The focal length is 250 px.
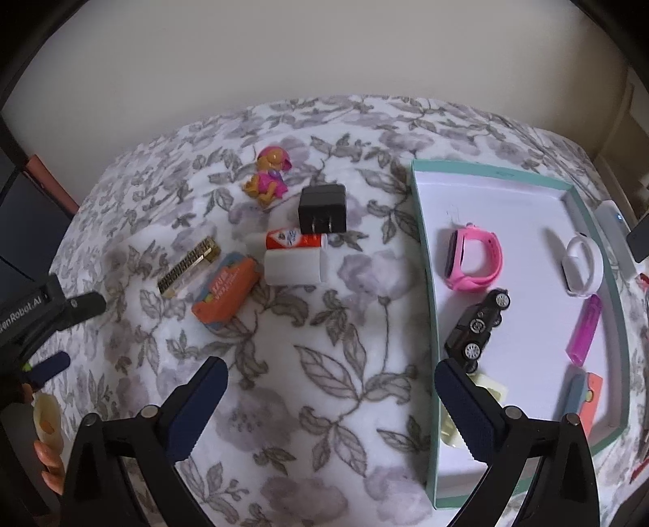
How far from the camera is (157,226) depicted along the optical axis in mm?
268

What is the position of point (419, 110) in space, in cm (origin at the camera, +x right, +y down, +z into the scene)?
(14.0, -27.1, 29.6)

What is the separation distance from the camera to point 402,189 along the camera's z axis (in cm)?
23.6

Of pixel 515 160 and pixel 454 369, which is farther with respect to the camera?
pixel 515 160

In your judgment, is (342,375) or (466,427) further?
(342,375)

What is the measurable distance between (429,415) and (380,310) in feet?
0.295

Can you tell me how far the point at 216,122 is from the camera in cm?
38.6

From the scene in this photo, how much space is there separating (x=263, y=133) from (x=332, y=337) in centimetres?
32.4

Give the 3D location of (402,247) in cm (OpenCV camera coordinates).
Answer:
(6.4, -3.3, 20.9)

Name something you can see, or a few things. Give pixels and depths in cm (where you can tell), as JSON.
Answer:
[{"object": "pink watch", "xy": [473, 260], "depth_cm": 19.0}, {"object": "white box", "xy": [294, 268], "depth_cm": 17.2}, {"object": "power strip", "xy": [617, 231]}, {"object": "teal tray", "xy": [430, 284], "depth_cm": 16.6}]

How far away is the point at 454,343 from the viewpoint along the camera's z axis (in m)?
0.146

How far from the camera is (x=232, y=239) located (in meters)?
0.244

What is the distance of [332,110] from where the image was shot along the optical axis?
322 mm

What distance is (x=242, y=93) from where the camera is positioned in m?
0.360

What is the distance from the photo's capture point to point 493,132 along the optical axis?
26.1 centimetres

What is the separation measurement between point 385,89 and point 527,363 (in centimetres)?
43.9

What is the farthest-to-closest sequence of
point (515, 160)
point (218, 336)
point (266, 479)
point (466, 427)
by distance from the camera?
point (515, 160) → point (218, 336) → point (266, 479) → point (466, 427)

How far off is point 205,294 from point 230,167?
0.197 metres
